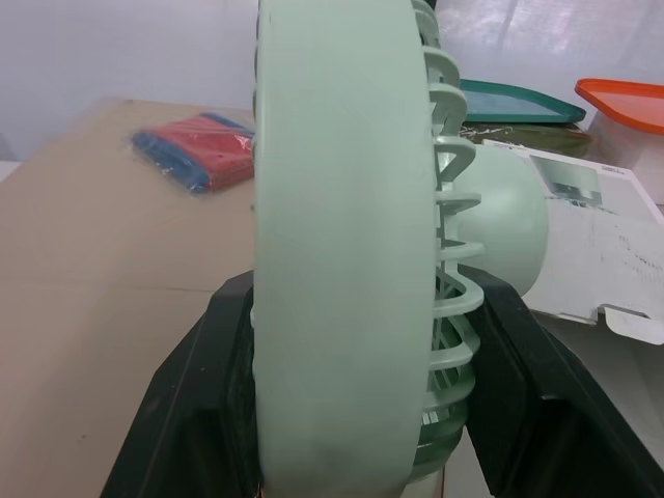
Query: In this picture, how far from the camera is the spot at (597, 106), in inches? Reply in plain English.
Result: The spot at (597, 106) is at a depth of 20.2in.
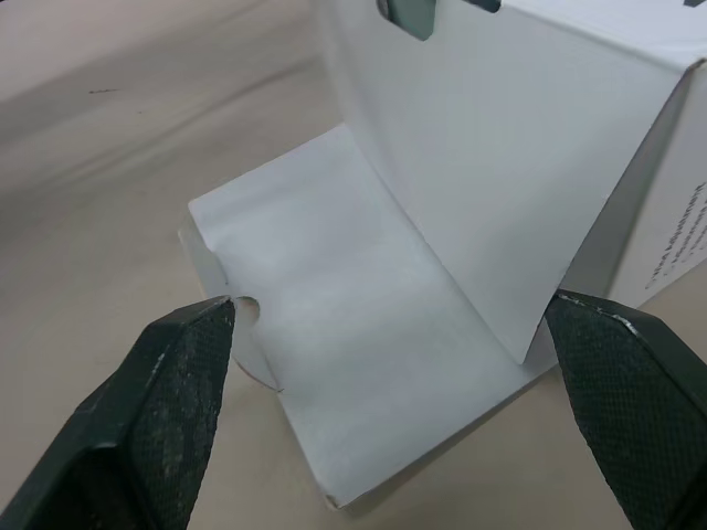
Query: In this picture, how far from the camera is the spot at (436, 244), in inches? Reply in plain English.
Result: The spot at (436, 244) is at a depth of 6.1in.
